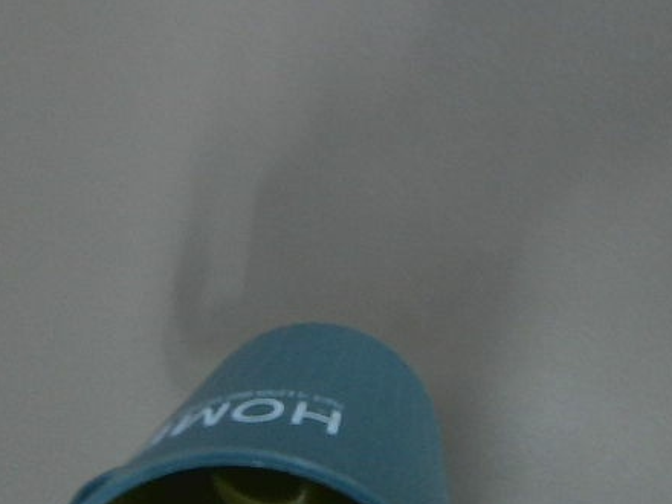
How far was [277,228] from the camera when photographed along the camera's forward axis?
24.6 cm

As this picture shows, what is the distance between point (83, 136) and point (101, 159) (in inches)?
0.41

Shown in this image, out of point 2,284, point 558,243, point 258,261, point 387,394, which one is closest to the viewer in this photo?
point 387,394

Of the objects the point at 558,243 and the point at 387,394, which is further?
the point at 558,243

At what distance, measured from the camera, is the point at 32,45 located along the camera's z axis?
252 mm

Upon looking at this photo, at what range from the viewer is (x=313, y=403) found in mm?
144

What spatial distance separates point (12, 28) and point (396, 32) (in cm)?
13.6

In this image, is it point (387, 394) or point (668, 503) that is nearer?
point (387, 394)

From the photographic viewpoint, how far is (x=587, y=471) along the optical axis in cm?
24.0

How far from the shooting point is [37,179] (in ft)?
0.857

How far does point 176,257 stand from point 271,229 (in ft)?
0.119

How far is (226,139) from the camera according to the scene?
24.4 cm

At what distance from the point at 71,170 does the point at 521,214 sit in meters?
0.159

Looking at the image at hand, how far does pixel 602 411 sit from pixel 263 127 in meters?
0.149

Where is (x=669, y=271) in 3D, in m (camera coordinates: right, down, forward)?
(0.108, 0.006, 0.223)

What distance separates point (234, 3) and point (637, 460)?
0.205m

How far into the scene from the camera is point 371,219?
23.9 cm

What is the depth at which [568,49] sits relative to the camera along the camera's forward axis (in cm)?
21.6

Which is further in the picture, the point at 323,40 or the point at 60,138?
the point at 60,138

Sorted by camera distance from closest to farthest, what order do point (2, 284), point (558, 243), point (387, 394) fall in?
1. point (387, 394)
2. point (558, 243)
3. point (2, 284)

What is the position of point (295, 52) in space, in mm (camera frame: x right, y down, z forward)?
(-14, -67, 234)

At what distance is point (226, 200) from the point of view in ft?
0.815

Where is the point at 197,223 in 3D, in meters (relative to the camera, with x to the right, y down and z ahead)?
(-0.048, -0.010, 0.252)
